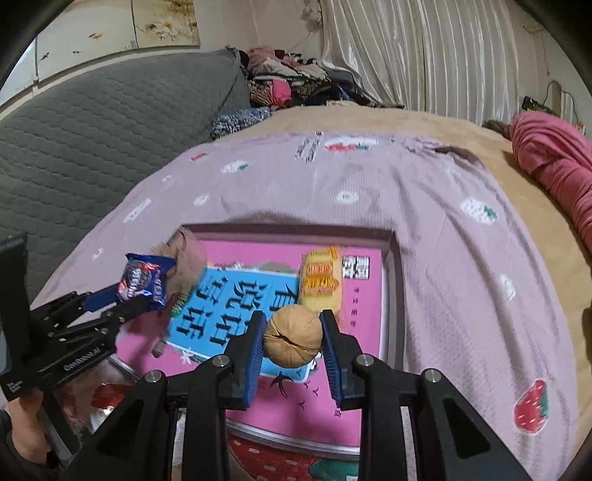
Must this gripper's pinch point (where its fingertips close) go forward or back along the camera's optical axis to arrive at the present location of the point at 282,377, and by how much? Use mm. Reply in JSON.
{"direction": "forward", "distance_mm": 46}

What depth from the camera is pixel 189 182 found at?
0.496m

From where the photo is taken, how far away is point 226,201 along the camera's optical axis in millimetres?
385

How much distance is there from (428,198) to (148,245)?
0.476 m

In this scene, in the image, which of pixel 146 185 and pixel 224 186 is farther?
pixel 146 185

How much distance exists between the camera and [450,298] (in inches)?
7.51

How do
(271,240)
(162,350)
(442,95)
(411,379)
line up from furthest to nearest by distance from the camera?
1. (442,95)
2. (271,240)
3. (162,350)
4. (411,379)

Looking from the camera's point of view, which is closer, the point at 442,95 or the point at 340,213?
the point at 340,213

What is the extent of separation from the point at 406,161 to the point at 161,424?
533 mm

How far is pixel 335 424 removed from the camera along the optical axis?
0.139 meters

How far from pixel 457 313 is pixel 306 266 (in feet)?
0.537

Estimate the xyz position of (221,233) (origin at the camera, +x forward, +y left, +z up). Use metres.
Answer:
(0.314, 0.104, 0.036)

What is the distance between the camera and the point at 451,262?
0.221 meters

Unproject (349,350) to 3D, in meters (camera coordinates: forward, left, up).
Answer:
(0.082, -0.021, -0.035)

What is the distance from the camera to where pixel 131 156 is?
1.997 ft

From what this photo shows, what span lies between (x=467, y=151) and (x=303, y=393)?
59.9 cm

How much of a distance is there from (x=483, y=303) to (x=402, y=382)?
19.8 cm

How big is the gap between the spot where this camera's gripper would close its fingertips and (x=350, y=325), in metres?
0.091

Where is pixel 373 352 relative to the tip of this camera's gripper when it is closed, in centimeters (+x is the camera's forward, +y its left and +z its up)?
(4.7, -6.7, -4.4)

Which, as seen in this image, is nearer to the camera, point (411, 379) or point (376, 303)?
point (411, 379)

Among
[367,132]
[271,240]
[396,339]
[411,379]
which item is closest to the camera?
[411,379]

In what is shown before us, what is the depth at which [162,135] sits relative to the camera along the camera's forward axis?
2.376 ft

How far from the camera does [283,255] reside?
27.8 cm

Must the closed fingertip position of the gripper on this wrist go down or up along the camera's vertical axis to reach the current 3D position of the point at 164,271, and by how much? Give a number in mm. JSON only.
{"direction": "up", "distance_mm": 23}

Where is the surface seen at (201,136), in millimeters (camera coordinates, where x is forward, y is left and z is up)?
(923, 450, 596)

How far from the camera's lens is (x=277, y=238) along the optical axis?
11.51 inches

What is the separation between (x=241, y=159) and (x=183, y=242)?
37.4 cm
